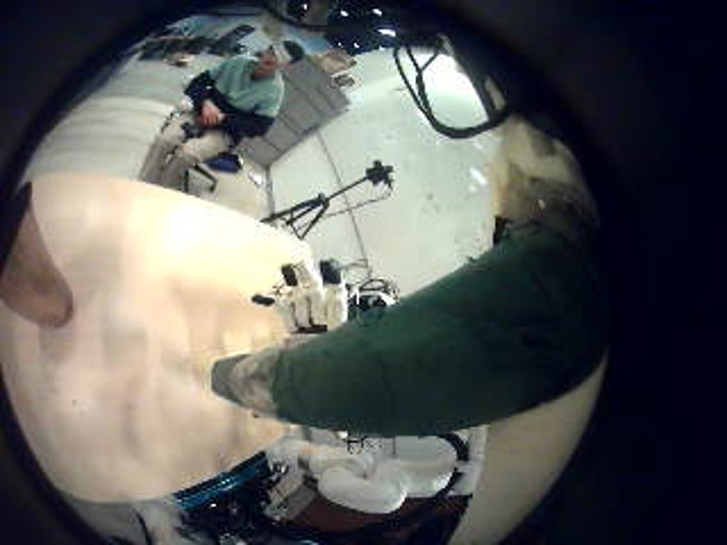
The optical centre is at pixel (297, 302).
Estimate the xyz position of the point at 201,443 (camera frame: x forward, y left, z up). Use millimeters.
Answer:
(280, 228, -327)

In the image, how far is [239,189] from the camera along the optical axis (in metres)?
1.506

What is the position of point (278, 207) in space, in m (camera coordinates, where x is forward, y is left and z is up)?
(1.722, 0.242, 1.049)

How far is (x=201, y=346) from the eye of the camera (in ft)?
1.178

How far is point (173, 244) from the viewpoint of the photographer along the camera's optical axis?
348 mm

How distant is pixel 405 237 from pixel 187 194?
1.605m

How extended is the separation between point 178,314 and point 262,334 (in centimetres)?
25.2

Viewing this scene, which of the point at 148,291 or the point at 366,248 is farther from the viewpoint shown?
the point at 366,248

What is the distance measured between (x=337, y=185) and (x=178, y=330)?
1.577 m

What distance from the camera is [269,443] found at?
1.363ft

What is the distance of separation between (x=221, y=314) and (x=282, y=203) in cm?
168.1

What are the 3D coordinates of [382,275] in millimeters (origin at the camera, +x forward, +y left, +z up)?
(1071, -557, 179)

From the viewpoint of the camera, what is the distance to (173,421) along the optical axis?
25.6 cm

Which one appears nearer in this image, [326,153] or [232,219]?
[232,219]

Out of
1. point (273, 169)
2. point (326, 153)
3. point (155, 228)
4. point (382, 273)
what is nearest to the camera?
point (155, 228)

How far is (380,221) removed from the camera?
106.4 cm

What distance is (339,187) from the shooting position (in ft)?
4.184

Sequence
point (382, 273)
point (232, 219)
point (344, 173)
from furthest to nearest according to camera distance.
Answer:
1. point (344, 173)
2. point (382, 273)
3. point (232, 219)

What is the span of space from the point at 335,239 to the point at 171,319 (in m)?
1.254

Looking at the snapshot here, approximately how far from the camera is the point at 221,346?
0.400 metres

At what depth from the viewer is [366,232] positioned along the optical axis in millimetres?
1129

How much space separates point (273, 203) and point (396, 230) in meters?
1.389
